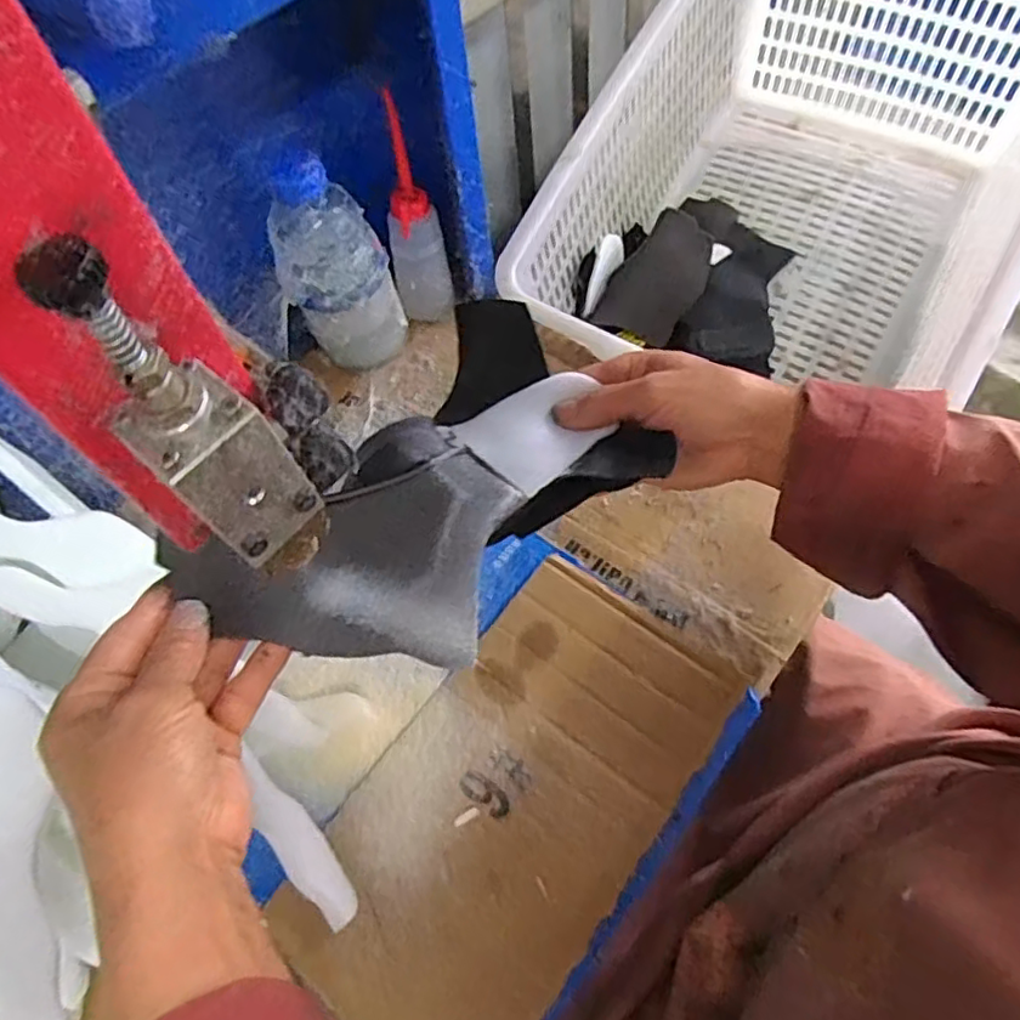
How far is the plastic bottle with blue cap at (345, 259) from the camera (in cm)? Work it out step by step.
Endpoints: (277, 158), (391, 359)
Physical size ≈ 18.9 cm
Size in the image = √((391 − 277)² + (359 − 158)²) = 231 px
Focal length ≈ 710 px
Depth = focal length × physical size ÷ size in the image = 710 × 18.9 ÷ 231 = 58.1 cm
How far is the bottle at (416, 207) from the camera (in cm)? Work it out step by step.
Endpoints: (385, 87), (432, 323)
Physical size ≈ 20.2 cm
Size in the image = √((432 − 385)² + (323 − 87)²) = 241 px
Depth = focal length × physical size ÷ size in the image = 710 × 20.2 ÷ 241 = 59.5 cm
